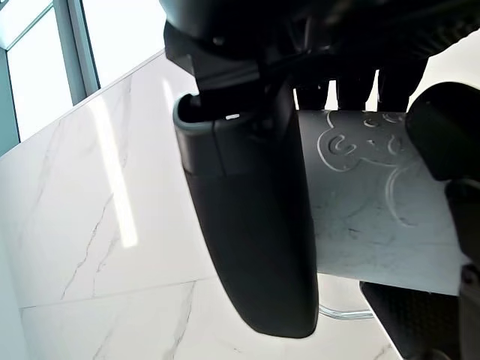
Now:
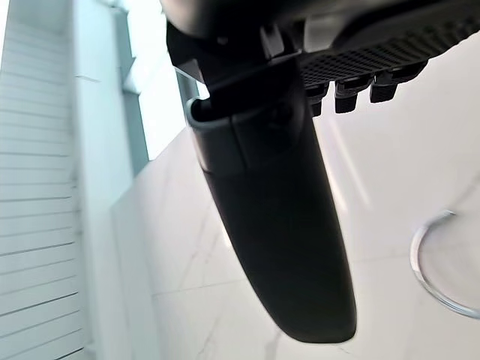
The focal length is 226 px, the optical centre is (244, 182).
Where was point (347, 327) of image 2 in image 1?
on the gripper
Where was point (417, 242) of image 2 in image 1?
hidden
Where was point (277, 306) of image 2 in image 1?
on the gripper
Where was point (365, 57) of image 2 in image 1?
on the gripper
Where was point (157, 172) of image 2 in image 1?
[32, 156]
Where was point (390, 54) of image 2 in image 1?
on the gripper
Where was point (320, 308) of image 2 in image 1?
on the gripper
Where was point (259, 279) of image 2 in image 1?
on the gripper
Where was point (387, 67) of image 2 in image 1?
on the gripper
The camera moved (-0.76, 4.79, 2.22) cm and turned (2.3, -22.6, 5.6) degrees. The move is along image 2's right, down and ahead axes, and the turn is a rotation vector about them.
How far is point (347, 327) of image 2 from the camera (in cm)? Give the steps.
In image 1: it moves with the camera, so can't triangulate
Depth by eye ≈ 6.8 cm
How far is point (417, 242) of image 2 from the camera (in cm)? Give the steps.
In image 1: hidden, so can't triangulate
Depth by eye ≈ 33.9 cm
